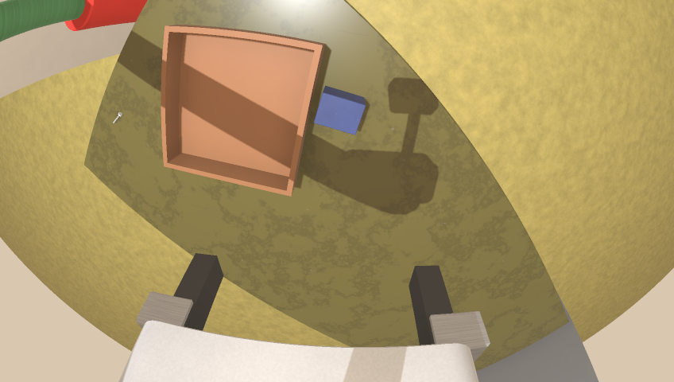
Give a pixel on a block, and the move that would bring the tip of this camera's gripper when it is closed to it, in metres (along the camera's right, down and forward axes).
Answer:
(340,110), offset (0.015, -0.130, 0.189)

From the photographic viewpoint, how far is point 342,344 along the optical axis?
6.841ft

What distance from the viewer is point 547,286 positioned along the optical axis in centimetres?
54.6

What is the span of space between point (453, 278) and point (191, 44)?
0.603 metres

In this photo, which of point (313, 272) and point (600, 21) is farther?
point (600, 21)

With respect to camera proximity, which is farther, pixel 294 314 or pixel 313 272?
pixel 294 314

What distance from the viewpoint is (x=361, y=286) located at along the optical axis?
54.0cm

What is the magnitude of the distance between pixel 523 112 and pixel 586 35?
53.3 centimetres

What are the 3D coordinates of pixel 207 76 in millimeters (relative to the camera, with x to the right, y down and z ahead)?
(-174, -152, 331)

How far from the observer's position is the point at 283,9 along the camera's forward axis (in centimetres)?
28.8

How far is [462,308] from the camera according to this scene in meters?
0.581

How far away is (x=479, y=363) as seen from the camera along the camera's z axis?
77.5cm

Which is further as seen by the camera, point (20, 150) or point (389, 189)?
point (20, 150)

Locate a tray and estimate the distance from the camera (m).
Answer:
[237, 103], 0.352 m

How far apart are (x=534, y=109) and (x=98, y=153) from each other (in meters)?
1.504

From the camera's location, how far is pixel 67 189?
4.537ft

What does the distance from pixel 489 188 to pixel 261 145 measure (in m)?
0.354

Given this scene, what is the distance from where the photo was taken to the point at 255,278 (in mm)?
542

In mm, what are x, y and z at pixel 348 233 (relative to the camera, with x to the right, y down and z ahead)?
(19, 70, 466)
